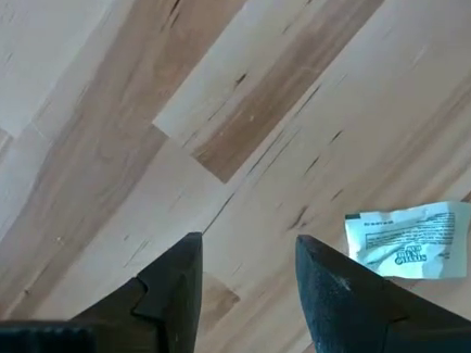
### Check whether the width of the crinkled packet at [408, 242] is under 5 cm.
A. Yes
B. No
A

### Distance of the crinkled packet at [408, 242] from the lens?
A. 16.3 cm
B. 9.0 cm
A

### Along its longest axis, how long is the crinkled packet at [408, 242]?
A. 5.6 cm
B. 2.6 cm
A

